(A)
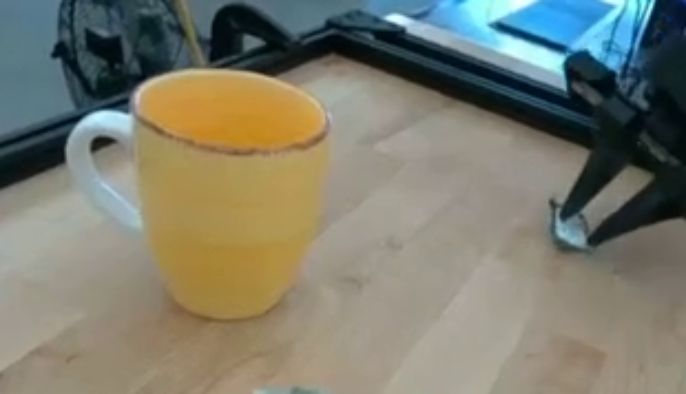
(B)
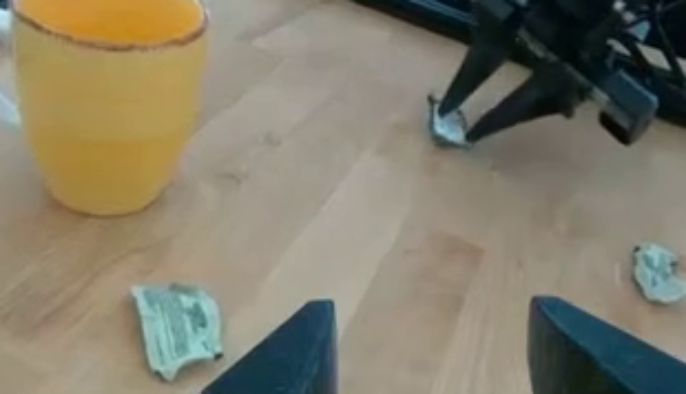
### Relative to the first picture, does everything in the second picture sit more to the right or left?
Left.

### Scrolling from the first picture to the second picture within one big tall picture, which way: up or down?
Down.

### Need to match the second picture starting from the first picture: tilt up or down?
Down.

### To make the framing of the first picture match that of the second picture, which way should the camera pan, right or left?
Right.

